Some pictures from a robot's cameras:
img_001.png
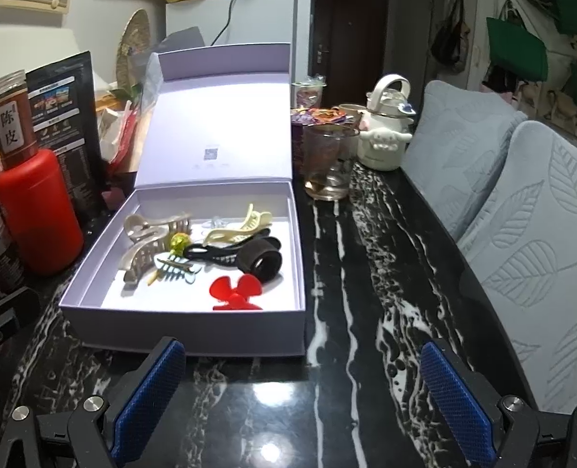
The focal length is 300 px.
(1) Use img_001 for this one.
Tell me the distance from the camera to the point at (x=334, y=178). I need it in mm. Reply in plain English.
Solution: 442 millimetres.
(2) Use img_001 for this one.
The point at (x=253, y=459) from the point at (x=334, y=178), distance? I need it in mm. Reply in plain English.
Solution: They're about 379 millimetres apart.
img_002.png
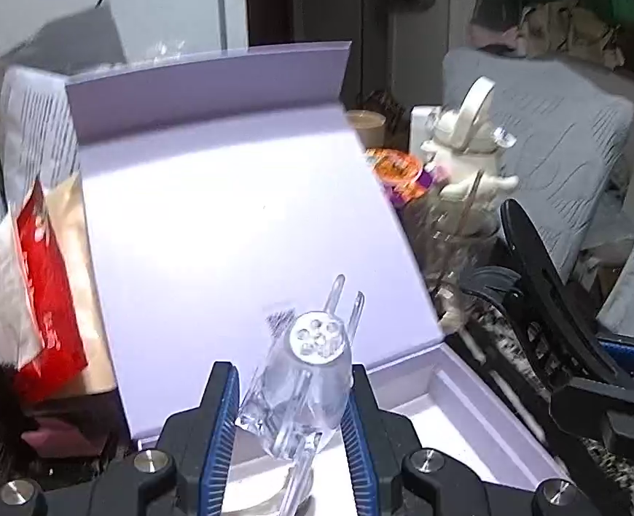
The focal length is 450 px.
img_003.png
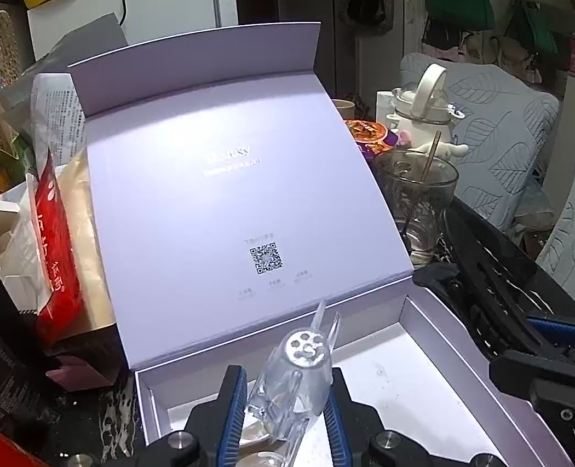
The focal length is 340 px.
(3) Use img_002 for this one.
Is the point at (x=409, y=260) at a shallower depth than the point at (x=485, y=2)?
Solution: yes
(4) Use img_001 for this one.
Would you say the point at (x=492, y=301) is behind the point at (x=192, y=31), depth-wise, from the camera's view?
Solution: no
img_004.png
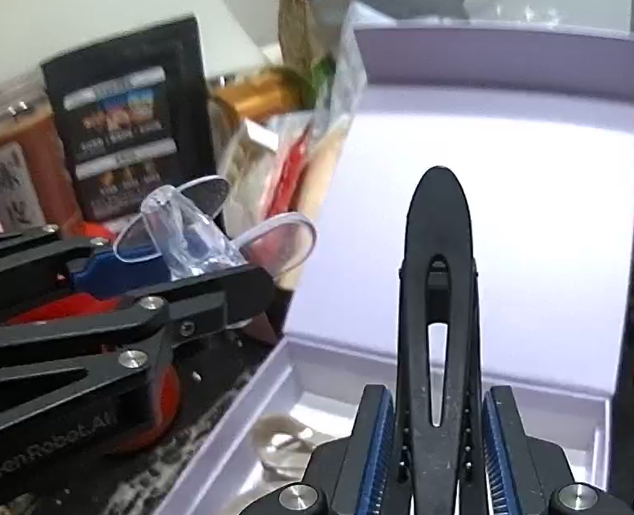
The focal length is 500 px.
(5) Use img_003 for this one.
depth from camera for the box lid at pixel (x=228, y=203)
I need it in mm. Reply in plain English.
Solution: 242 millimetres or so.
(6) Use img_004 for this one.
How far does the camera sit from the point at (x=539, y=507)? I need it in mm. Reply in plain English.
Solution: Depth: 71 millimetres.
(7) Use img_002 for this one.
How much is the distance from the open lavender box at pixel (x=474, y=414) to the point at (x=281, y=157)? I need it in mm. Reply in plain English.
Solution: The distance is about 237 millimetres.
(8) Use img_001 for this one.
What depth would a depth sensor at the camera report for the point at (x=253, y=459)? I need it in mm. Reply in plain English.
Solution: 166 millimetres from the camera.
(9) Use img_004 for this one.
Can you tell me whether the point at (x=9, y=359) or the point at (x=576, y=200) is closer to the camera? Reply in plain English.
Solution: That would be the point at (x=9, y=359).
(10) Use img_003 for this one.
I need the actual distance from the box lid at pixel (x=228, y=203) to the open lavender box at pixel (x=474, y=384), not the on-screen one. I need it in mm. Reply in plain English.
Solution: Around 225 millimetres.
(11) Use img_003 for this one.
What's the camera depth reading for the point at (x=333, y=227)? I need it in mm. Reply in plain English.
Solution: Roughly 252 millimetres from the viewpoint.
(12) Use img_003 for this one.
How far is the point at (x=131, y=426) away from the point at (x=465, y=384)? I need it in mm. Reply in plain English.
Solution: Roughly 261 millimetres.
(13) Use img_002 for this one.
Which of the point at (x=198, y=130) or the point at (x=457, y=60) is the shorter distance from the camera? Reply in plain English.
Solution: The point at (x=198, y=130), it seems.
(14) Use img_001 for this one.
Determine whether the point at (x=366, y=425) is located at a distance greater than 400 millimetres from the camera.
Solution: no
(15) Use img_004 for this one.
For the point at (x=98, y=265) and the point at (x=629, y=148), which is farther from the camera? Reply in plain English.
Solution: Farther: the point at (x=629, y=148)
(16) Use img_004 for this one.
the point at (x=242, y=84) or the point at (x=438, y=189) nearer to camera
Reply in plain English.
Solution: Going with the point at (x=438, y=189).
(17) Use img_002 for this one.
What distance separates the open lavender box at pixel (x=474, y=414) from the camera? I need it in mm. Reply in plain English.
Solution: 287 millimetres, roughly.
